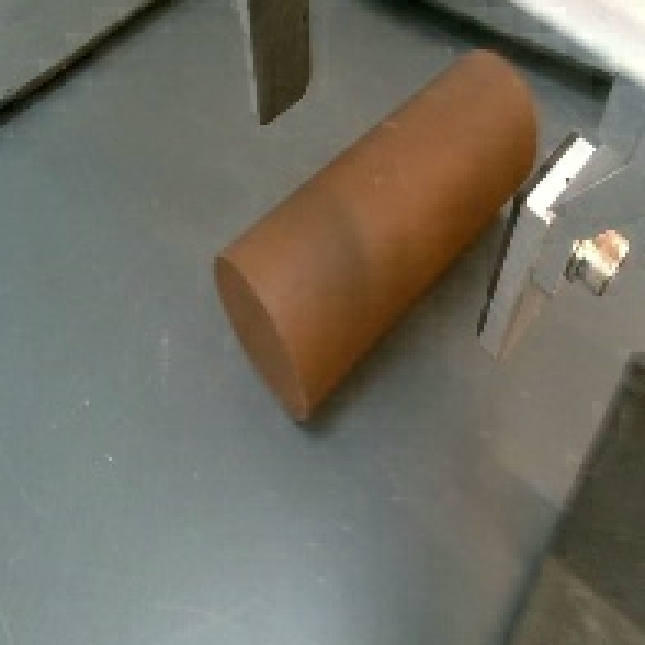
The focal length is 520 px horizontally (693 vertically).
Who's closer to the camera, the surface at <462, 284> or the surface at <294, 580>?
The surface at <294, 580>
I'd like to know which is nearer the camera: the surface at <245, 561> or the surface at <320, 149>.
The surface at <245, 561>
What is the distance between the surface at <93, 334> and the surface at <462, 284>, measured point to point? No need to be exact.
12 cm
